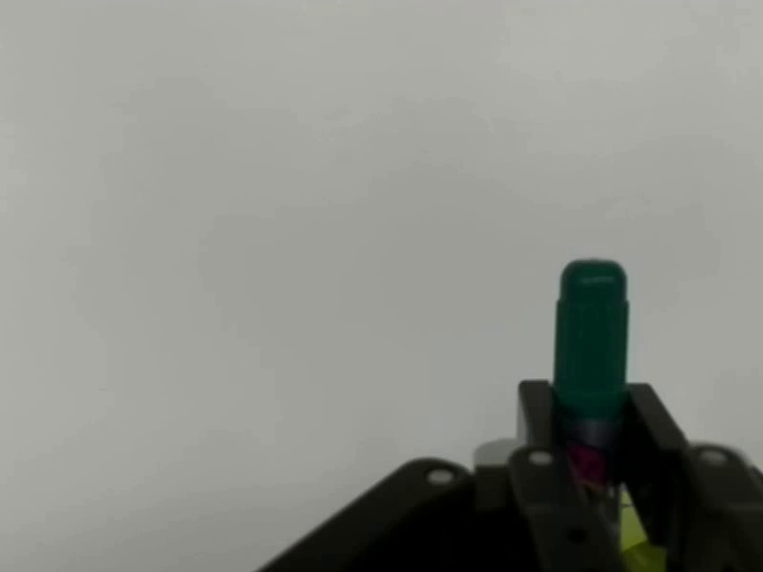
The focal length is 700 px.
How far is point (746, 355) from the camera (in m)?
0.33
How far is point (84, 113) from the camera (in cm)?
29.8
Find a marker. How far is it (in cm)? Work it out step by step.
Pixel: (594, 308)
Edge pixels: (554, 391), (625, 393)
Span in the image = sqrt((625 - 554)^2 + (393 - 391)^2) = 71 px
Real span ≈ 1.6 cm
Depth = focal length * real span / span in the image = 700 * 1.6 / 71 = 15.8 cm
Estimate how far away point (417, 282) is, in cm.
31.4
